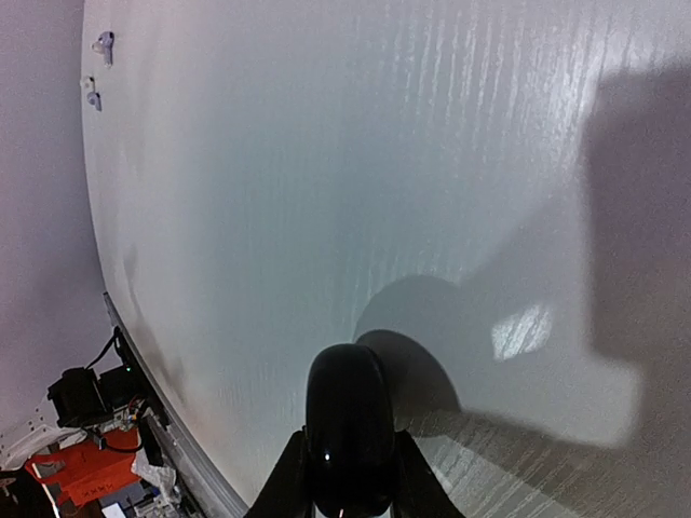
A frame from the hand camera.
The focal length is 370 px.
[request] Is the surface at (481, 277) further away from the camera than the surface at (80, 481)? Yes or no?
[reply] No
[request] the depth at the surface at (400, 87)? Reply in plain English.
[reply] Around 7.7 cm.
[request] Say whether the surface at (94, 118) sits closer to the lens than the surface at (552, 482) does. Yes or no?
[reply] No
